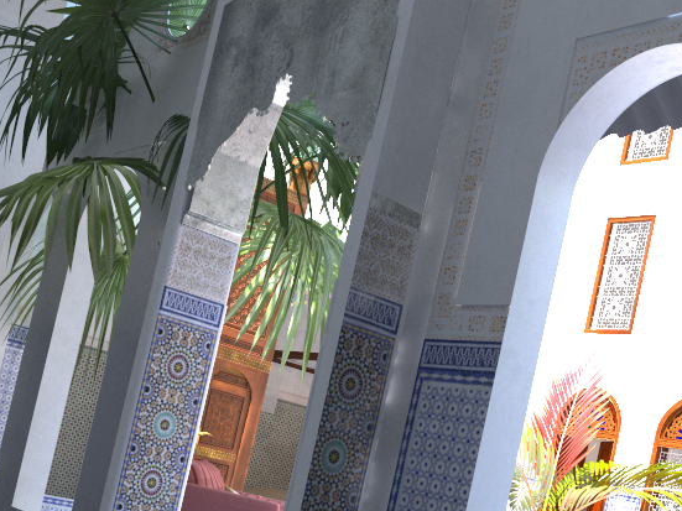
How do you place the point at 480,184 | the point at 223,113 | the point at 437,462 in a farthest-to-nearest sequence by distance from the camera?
the point at 223,113 > the point at 480,184 > the point at 437,462

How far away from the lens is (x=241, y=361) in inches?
274

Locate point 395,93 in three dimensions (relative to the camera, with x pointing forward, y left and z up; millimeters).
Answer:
(3474, -166, 491)

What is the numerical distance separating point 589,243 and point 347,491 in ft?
20.5

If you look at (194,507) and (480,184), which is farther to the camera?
(194,507)

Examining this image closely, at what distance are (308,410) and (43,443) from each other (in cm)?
238

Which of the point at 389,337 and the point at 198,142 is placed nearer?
the point at 389,337

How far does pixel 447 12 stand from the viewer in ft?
11.9

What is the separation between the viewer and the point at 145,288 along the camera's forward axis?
15.7ft

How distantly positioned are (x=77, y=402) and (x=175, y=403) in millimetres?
5408

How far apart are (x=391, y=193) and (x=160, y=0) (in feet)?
8.67

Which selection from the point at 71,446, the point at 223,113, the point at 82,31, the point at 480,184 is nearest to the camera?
the point at 480,184

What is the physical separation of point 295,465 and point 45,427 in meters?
2.37

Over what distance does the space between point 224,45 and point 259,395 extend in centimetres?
324

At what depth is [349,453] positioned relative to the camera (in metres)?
3.32

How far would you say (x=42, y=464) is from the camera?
202 inches

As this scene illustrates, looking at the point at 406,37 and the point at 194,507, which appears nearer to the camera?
the point at 406,37

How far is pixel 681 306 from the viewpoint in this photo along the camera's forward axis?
8261mm

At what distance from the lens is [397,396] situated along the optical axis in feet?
11.1

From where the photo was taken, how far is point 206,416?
6767 mm

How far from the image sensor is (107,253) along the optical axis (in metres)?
4.87

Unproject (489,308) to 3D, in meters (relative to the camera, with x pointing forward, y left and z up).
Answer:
(3.17, -0.43, -0.16)

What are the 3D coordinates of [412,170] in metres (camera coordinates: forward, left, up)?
(3.51, -0.22, 0.26)
